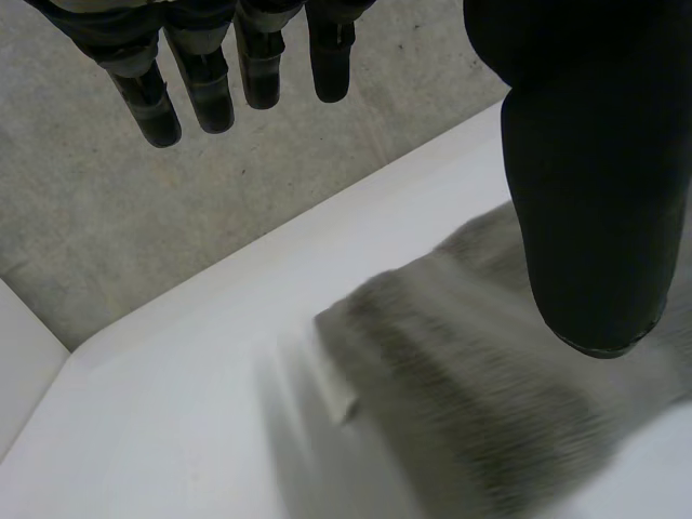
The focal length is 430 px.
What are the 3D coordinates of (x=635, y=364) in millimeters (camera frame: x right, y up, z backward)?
(125, -44, -182)

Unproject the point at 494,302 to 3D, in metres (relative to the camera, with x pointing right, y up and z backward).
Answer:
(0.091, -0.024, -0.261)

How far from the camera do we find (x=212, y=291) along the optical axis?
55.3cm

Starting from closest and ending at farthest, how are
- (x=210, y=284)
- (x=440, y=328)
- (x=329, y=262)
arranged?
(x=440, y=328)
(x=329, y=262)
(x=210, y=284)

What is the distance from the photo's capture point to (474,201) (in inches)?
16.30

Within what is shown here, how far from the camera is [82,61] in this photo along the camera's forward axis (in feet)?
1.78

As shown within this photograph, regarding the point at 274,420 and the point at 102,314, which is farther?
the point at 102,314

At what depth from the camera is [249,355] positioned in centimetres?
36.1

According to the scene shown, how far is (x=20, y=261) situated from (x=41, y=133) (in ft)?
0.58

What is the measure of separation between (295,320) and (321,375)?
96 millimetres

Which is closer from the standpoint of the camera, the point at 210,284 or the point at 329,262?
the point at 329,262

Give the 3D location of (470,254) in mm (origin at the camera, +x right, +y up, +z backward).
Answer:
(95, 6, -325)

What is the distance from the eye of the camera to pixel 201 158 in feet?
2.03

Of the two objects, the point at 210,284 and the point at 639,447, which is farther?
the point at 210,284

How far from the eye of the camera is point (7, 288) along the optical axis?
22.56 inches

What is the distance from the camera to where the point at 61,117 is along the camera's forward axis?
0.55m

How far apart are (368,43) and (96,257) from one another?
20.27 inches

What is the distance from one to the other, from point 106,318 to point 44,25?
0.40 metres

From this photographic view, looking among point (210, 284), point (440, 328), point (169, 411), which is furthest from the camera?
point (210, 284)

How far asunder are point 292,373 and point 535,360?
16.8 cm

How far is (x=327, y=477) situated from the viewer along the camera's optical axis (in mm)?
213

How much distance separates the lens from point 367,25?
63.9 centimetres

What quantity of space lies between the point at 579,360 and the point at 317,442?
0.14 m
